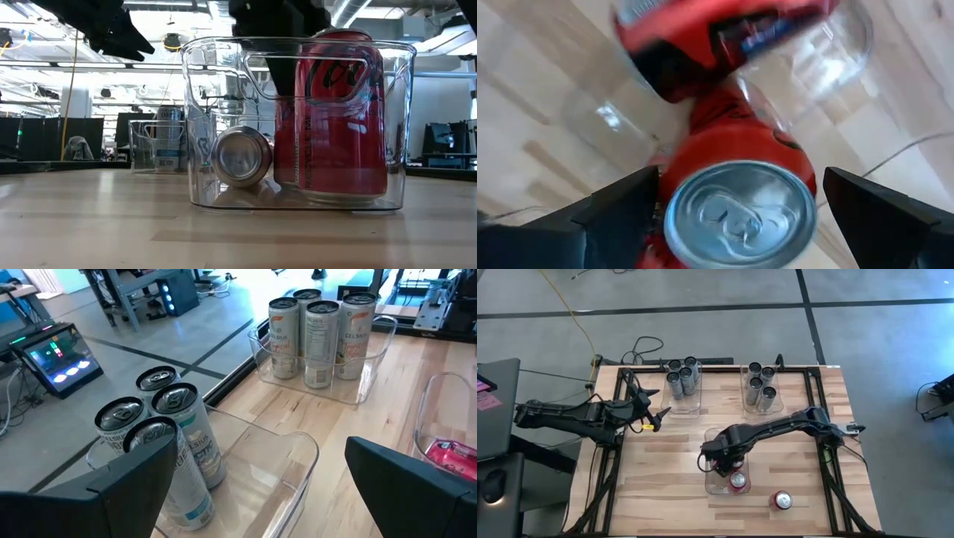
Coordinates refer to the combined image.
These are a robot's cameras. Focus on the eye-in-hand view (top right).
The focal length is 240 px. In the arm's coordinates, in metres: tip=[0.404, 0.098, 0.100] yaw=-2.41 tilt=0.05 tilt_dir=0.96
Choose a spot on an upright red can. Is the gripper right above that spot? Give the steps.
Upright red can: pixel (737, 198)
Going straight down, the gripper lands at: (742, 176)
Gap right in the image ≈ -0.002 m
Gap up in the image ≈ 0.003 m
Image right, in the arm's axes = (cos(yaw), sin(yaw)) = (cos(-2.41), sin(-2.41)) = (-0.744, -0.668)
Image up, in the arm's axes = (-sin(yaw), cos(yaw)) = (0.668, -0.744)
Move = gap right × image right + gap up × image up = -0.002 × (-0.744, -0.668) + 0.003 × (0.668, -0.744) = (0.003, -0.001) m
Target = tip + move = (0.404, 0.098) + (0.003, -0.001) = (0.407, 0.097) m
Distance to move = √(0.003² + (-0.001)²) = 0.003 m
Lined up (within 0.02 m)? 0.003 < 0.02, so yes
